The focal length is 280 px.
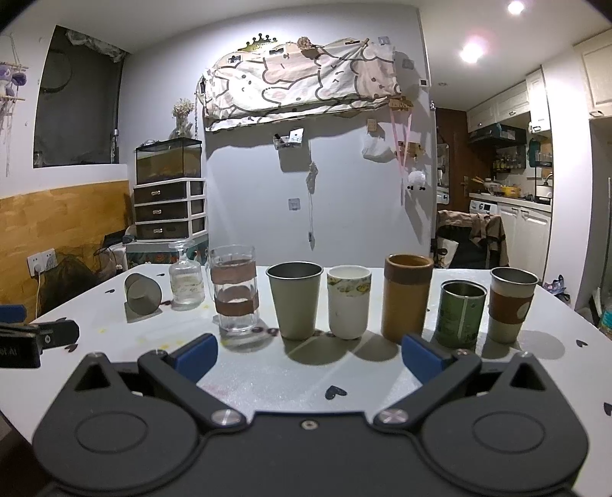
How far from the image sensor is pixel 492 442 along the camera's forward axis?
0.042 metres

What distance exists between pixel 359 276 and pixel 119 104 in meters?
1.845

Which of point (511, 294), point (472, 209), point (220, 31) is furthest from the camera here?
point (472, 209)

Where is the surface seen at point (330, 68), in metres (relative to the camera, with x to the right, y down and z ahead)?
(0.084, -0.911, 1.084)

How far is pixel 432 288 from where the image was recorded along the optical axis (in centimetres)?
58.9

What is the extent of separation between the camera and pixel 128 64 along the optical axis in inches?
46.38

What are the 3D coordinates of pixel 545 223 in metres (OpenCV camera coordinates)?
(1.657, -0.298, 1.511)

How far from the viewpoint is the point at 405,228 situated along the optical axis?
1.278m

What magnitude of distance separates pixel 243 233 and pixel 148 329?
993 millimetres

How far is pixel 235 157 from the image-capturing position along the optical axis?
1.288 meters

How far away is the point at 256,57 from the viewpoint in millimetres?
1114

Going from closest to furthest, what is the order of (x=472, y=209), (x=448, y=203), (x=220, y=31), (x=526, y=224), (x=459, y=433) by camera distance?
(x=459, y=433) < (x=220, y=31) < (x=526, y=224) < (x=472, y=209) < (x=448, y=203)

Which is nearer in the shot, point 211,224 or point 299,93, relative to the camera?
point 299,93

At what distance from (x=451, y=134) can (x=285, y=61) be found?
255.6 cm

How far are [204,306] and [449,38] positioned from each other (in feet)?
6.655

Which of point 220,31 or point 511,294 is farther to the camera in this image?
point 220,31

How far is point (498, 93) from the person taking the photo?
1.896 metres

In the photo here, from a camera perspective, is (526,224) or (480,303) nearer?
(480,303)

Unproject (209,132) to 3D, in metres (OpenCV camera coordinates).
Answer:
(-0.524, -0.675, 1.263)

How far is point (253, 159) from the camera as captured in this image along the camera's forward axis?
50.41 inches

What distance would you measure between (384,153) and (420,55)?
1.859ft

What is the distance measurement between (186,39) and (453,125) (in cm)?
295.3

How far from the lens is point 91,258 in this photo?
110.4 cm
